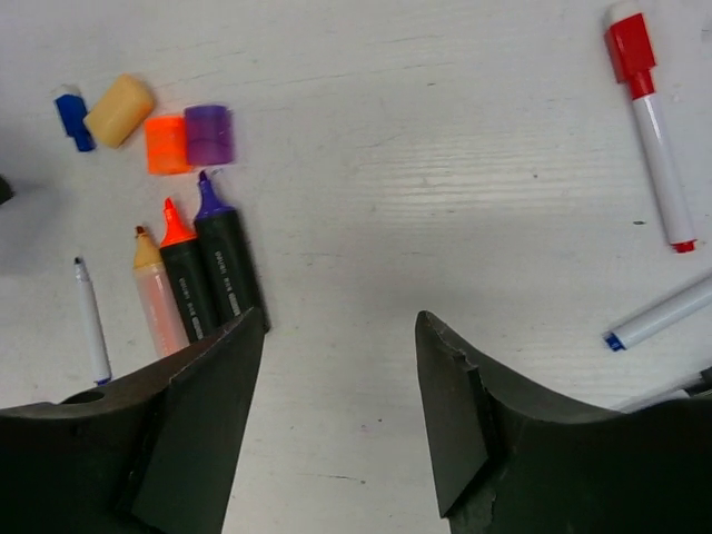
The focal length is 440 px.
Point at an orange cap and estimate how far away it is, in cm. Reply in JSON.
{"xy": [167, 145], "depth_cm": 24.7}
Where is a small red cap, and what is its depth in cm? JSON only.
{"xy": [683, 247], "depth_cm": 19.4}
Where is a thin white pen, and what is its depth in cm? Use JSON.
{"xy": [87, 300], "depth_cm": 29.3}
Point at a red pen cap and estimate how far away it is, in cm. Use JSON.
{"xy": [626, 36], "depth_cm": 18.4}
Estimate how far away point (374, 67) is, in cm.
22.5
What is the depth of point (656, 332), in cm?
20.2
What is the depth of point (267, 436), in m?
0.269
